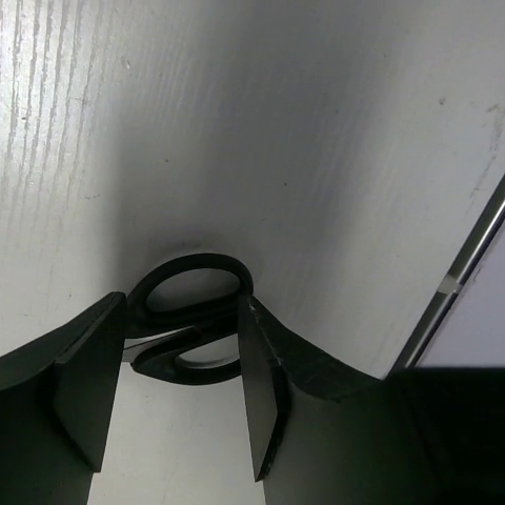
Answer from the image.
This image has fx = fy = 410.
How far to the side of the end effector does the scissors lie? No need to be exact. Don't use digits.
right four millimetres
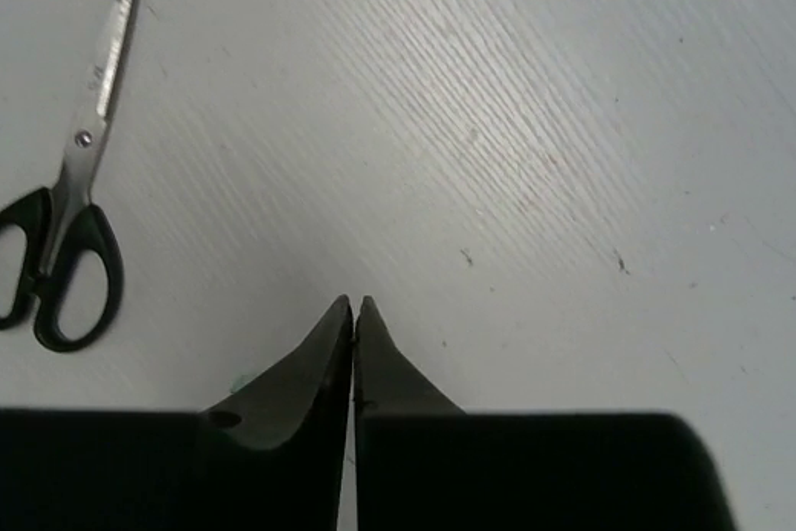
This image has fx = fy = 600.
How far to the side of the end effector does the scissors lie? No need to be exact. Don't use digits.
left one hundred twenty-five millimetres
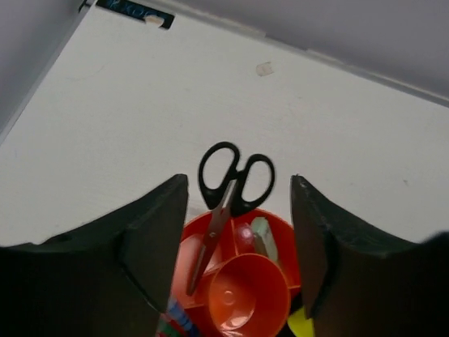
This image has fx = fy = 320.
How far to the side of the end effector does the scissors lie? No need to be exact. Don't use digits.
left fourteen millimetres
